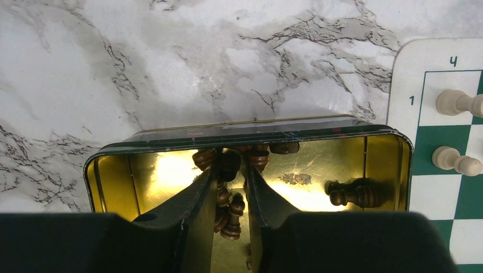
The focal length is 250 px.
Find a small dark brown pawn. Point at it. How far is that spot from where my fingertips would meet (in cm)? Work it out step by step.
Where the fingertips would meet: pixel (231, 170), depth: about 14.9 cm
Small dark brown pawn: pixel (361, 196), depth: about 16.9 cm
Ahead = object depth - fingertip depth = 16.9 - 14.9 = 2.0 cm
Right of the fingertips: about 8.8 cm
Down from the fingertips: about 2.1 cm
Distance = sqrt(ahead^2 + right^2 + down^2) = sqrt(2.0^2 + 8.8^2 + 2.1^2) = 9.3 cm
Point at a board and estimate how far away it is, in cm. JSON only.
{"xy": [438, 65], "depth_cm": 16.4}
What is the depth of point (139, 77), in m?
0.17
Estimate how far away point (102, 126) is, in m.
0.18
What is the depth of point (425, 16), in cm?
15.9
